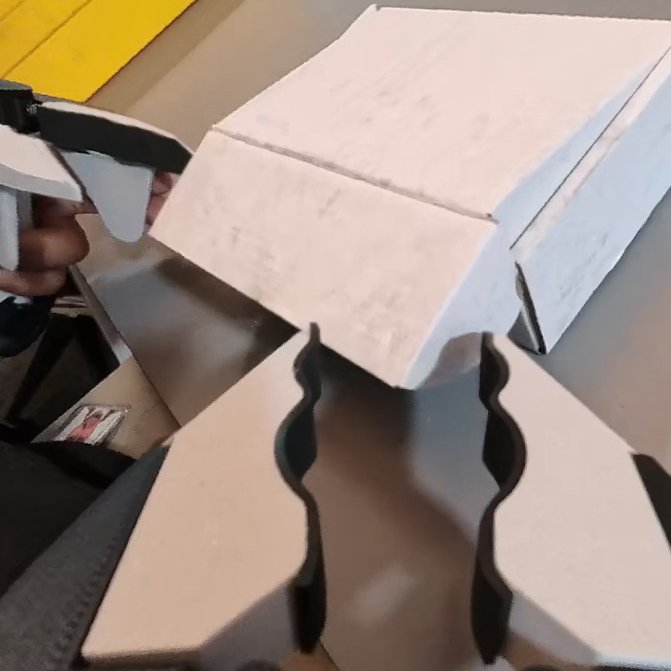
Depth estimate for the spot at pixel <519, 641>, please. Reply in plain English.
0.066 m or so.
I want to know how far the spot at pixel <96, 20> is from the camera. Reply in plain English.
Approximately 0.514 m.
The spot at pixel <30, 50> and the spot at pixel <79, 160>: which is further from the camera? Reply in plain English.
The spot at pixel <30, 50> is further.
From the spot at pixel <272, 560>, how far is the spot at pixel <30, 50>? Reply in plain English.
Looks like 0.541 m.
